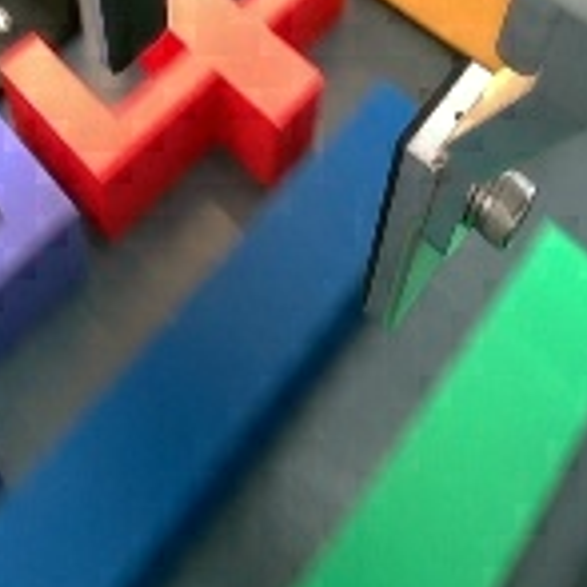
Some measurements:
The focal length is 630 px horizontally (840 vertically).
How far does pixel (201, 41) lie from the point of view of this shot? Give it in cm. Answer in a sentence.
The depth of pixel (201, 41) is 26 cm.

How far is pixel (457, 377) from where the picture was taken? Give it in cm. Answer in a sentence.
The camera sees pixel (457, 377) at a depth of 20 cm.

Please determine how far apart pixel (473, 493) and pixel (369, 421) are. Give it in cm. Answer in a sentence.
The distance from pixel (473, 493) to pixel (369, 421) is 5 cm.

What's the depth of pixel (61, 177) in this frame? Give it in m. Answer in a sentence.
The estimated depth of pixel (61, 177) from the camera is 0.25 m.

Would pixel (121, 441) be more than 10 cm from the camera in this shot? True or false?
true

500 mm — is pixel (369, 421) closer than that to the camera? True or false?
true

